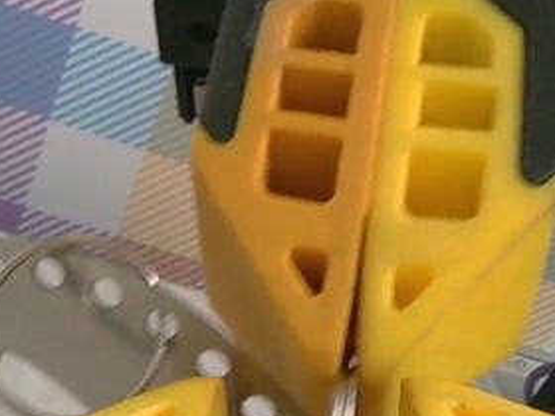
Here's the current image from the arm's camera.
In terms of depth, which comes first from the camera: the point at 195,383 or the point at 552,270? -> the point at 195,383
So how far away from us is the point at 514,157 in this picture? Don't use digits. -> ten centimetres
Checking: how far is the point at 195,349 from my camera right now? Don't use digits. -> ten centimetres
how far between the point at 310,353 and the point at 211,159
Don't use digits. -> three centimetres
